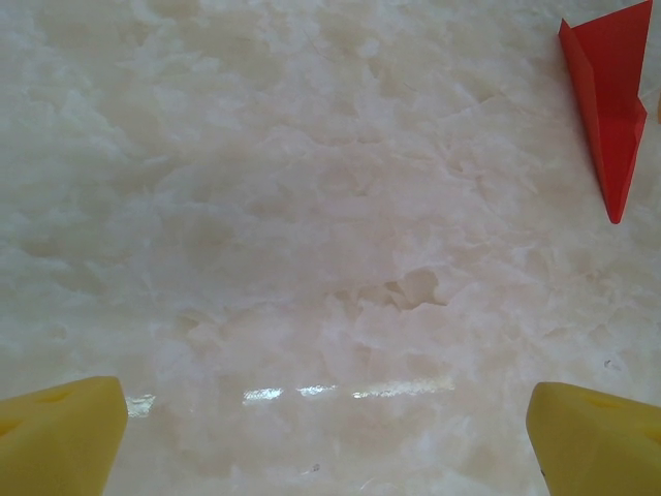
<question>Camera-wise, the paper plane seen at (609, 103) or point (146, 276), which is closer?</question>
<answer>Point (146, 276).</answer>
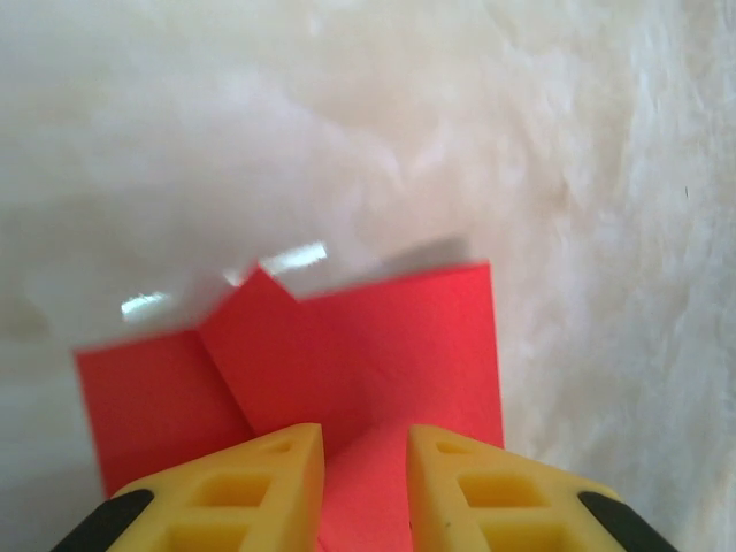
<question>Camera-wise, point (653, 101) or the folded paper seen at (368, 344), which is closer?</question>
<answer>The folded paper seen at (368, 344).</answer>
